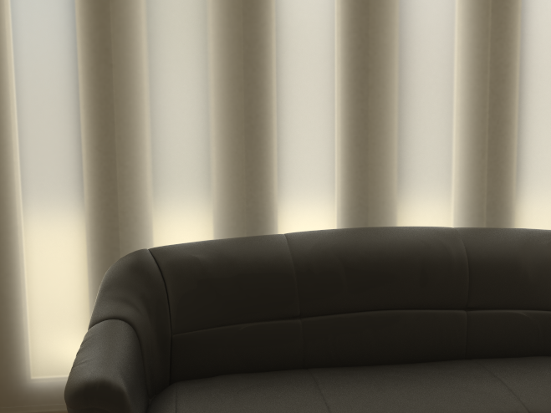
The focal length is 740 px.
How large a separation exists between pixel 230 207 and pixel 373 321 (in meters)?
0.79

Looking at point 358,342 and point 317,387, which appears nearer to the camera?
point 317,387

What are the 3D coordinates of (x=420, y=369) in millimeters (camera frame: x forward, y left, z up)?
(2799, -543, -610)

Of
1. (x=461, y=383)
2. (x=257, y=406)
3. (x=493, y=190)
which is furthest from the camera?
(x=493, y=190)

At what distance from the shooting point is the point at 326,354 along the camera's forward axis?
292 centimetres

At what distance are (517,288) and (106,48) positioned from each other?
1.95 meters

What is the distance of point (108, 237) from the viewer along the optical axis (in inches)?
126

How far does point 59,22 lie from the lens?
3.03 metres

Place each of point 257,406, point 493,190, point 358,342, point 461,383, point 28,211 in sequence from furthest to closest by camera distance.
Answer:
point 493,190 > point 28,211 > point 358,342 > point 461,383 > point 257,406

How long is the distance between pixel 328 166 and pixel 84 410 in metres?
1.53

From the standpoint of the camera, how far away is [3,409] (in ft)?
10.7

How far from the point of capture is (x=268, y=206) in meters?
3.26

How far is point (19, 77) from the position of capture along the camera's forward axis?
304 cm

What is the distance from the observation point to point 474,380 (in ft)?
8.75

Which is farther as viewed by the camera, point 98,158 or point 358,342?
point 98,158

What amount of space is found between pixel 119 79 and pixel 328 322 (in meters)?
1.32

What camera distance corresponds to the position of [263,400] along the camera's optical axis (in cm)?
252

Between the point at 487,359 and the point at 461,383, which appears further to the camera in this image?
the point at 487,359

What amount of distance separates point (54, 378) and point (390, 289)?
152 cm

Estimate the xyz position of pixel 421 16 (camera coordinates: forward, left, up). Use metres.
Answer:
(3.22, -0.64, 0.83)

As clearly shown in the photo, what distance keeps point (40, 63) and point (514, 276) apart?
213 cm

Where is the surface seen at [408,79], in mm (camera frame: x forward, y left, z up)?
(3255, -584, 561)

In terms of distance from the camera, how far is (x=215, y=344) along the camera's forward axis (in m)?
2.86
